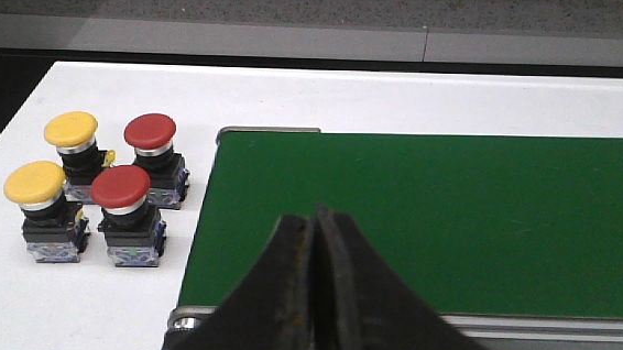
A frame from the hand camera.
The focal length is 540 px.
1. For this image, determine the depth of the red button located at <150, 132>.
Around 40.3 cm.
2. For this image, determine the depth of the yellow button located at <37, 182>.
Around 36.3 cm.
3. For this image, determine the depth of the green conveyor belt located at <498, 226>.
Around 34.2 cm.
